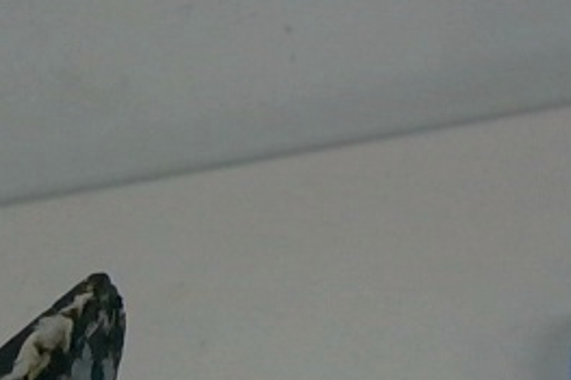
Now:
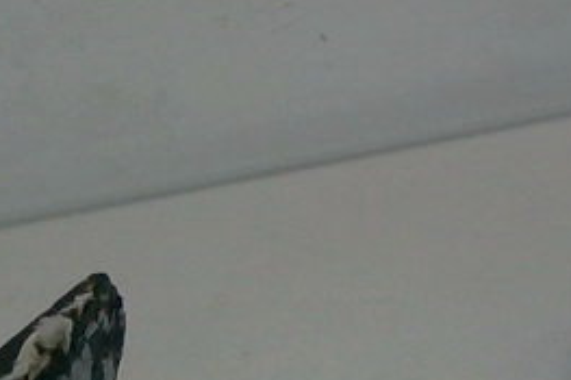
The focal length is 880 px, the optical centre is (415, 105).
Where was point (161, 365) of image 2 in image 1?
hidden
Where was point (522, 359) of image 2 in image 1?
[477, 351]
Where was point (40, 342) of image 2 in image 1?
on the gripper
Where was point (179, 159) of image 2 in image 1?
[140, 147]
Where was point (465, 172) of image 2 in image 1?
[426, 166]
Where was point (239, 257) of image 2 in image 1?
[199, 246]
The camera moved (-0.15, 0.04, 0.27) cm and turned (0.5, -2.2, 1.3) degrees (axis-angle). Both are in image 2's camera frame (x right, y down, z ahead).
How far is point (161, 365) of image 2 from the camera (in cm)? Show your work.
Match in image 1: hidden, so can't triangulate
Depth ≈ 40.5 cm
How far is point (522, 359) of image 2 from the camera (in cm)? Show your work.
Match in image 1: (477, 351)
Lens distortion: small
Corrected for the turn = (477, 351) rotated by (-0.5, 2.2, -1.3) degrees = (517, 358)
Disparity in x = 517 − 522 = -5 px, too small to triangulate
Depth ≈ 37.4 cm
